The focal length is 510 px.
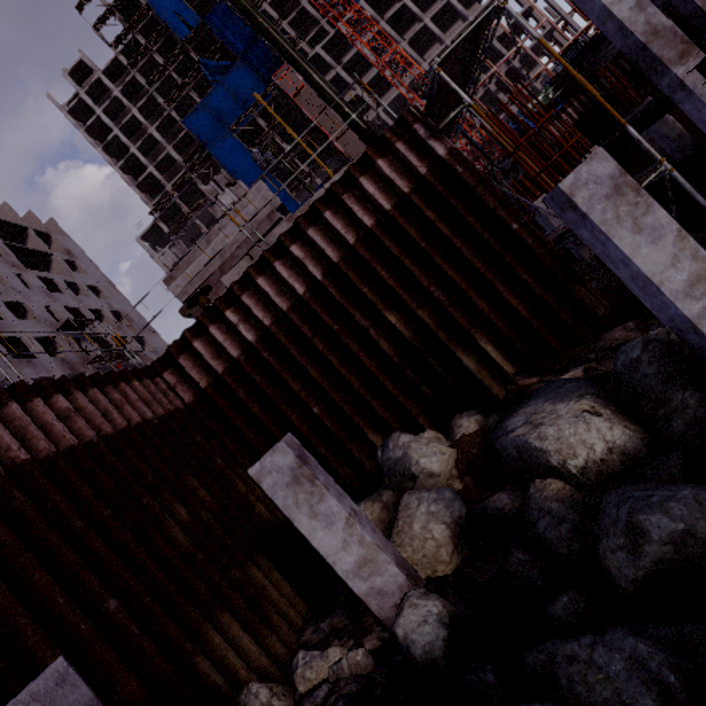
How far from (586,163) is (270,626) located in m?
7.71

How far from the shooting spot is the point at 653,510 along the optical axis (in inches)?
194

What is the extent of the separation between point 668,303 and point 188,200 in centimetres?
7763

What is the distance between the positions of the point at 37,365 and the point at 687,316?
40718 millimetres

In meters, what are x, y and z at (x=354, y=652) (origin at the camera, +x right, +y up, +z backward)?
(0.00, -3.49, -5.94)

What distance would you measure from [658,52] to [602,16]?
135cm

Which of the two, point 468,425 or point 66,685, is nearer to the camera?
point 66,685

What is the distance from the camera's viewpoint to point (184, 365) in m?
11.2

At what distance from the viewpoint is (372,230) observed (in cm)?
1085

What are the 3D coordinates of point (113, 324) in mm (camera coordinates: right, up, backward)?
(-25926, 3099, -53594)

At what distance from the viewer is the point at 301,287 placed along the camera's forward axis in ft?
36.1

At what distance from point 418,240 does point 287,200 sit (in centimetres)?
6191

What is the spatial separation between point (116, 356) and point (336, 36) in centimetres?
5405

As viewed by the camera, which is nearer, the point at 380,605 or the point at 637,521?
the point at 637,521

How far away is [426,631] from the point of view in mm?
5435

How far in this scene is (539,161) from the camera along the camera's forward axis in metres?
6.16

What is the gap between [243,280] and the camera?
11187 millimetres

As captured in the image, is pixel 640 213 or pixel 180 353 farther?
pixel 180 353

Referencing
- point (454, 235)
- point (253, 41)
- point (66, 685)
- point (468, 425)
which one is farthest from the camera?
point (253, 41)

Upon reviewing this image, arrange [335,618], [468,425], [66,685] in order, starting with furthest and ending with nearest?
[468,425] > [335,618] > [66,685]

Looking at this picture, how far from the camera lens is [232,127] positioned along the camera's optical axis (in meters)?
69.2

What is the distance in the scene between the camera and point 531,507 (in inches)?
273

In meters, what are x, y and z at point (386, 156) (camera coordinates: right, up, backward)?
(0.66, 4.08, -10.92)
